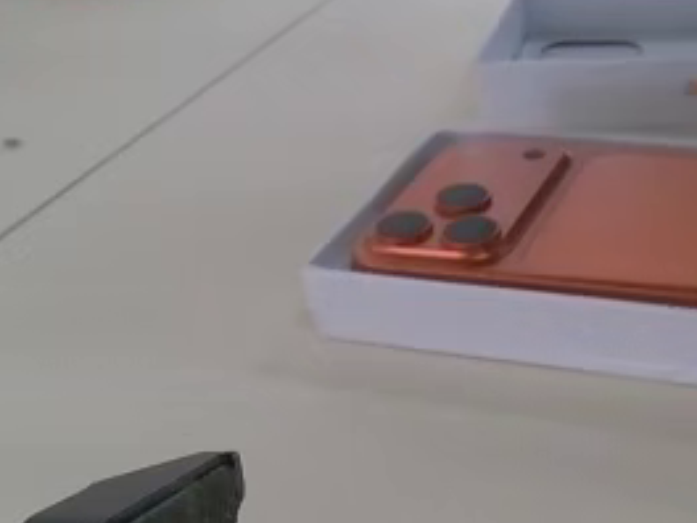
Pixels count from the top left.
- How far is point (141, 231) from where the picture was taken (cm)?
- approximately 35.2 cm
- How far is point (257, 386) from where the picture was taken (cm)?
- approximately 26.2 cm
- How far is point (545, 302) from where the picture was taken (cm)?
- approximately 24.1 cm
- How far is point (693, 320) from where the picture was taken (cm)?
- approximately 22.5 cm
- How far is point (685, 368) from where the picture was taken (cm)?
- approximately 23.2 cm
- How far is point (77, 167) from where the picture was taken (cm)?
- approximately 40.9 cm
